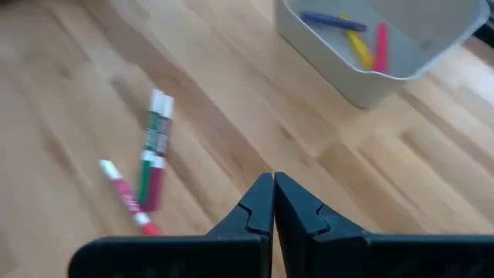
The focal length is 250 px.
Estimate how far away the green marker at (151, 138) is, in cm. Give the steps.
Physical size ≈ 13.9 cm
Endpoints: (142, 204), (158, 90)
Apparent size = sqrt((158 - 142)^2 + (204 - 90)^2) = 115 px
Depth = focal length * physical size / apparent size = 250 * 13.9 / 115 = 30.2 cm
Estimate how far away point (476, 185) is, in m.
0.269
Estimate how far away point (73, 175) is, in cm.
28.9
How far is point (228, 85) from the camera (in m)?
0.319
